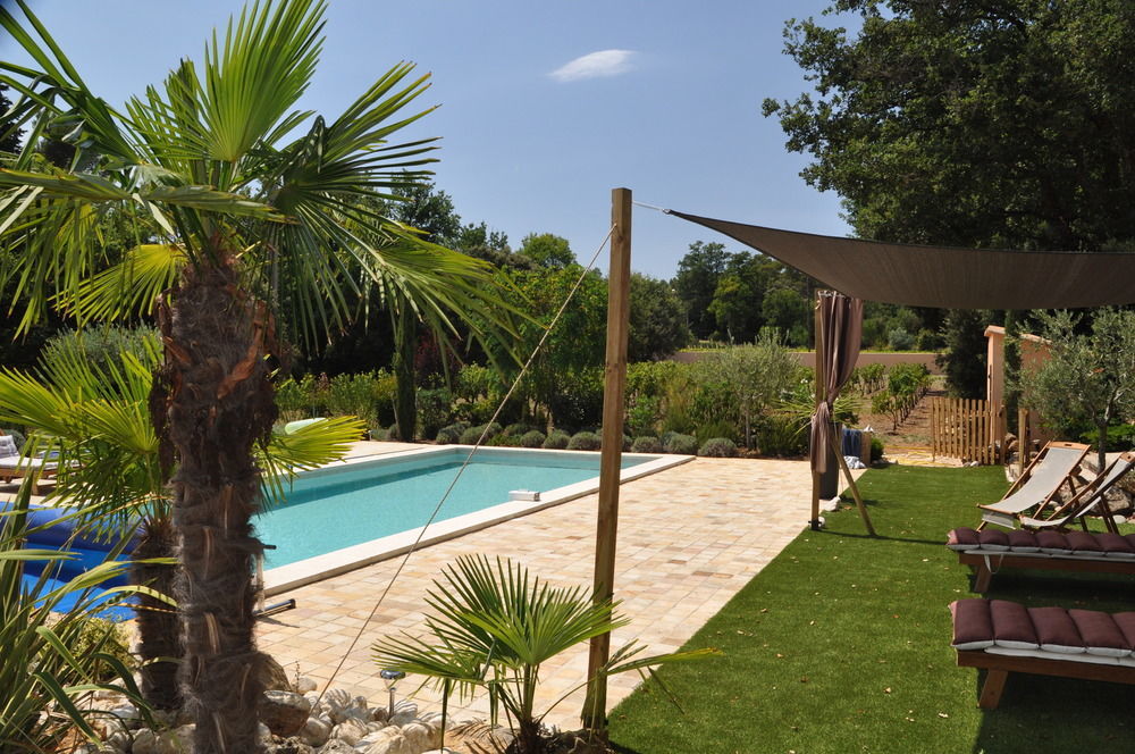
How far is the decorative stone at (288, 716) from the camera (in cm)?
360.2
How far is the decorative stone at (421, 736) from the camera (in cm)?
346.3
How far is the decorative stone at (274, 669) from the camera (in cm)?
393.8
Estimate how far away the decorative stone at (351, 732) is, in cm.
357.6
